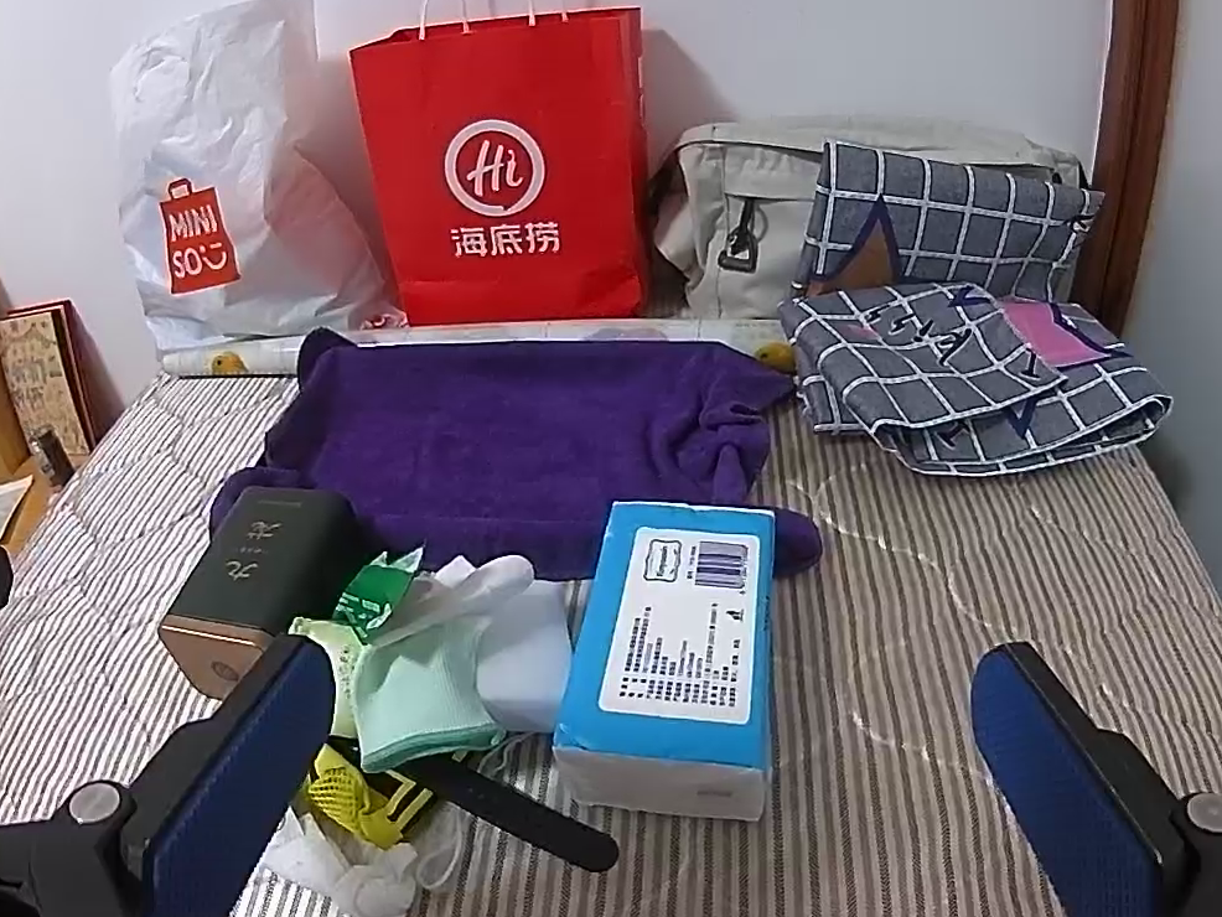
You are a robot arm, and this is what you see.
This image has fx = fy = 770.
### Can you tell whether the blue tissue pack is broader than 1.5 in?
Yes

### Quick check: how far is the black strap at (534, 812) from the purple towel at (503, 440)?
I'd say 11.6 in.

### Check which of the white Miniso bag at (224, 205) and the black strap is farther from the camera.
The white Miniso bag is more distant.

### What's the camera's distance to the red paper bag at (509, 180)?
The red paper bag at (509, 180) sits about 23.8 in away.

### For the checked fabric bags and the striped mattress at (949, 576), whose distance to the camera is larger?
The checked fabric bags are the more distant one.

